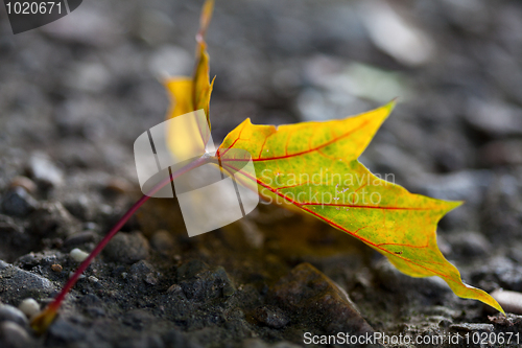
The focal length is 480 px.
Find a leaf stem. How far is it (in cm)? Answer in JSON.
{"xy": [67, 287], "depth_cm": 9.9}
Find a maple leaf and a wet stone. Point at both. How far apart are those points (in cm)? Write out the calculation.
Maple leaf: pixel (346, 190), depth ≈ 10.9 cm
Wet stone: pixel (317, 301), depth ≈ 11.8 cm
Difference across the image ≈ 2.8 cm
Depth difference = 11.8 - 10.9 = 0.9 cm
Total distance = sqrt(difference across the image^2 + depth difference^2) = sqrt(2.8^2 + 0.9^2) = 2.9 cm
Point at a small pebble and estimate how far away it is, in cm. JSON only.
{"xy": [127, 248], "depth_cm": 12.6}
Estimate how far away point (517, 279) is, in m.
0.14
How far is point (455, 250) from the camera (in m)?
0.15
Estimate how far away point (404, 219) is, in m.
0.11
